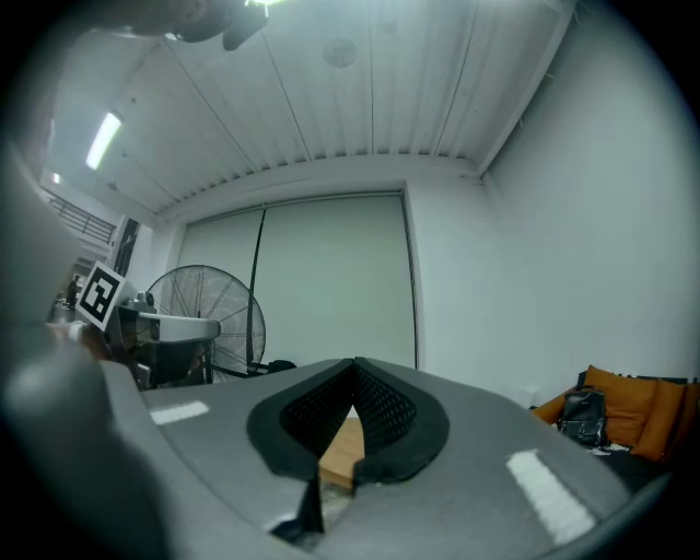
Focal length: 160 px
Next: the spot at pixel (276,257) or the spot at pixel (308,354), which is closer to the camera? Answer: The spot at pixel (308,354)
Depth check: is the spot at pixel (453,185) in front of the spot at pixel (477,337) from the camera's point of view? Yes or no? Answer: No
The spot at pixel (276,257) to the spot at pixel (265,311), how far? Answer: Around 0.61m
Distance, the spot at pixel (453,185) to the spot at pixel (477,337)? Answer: Around 1.59m
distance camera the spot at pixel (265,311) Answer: Around 1.63m
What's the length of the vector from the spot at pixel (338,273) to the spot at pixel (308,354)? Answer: Around 0.84m
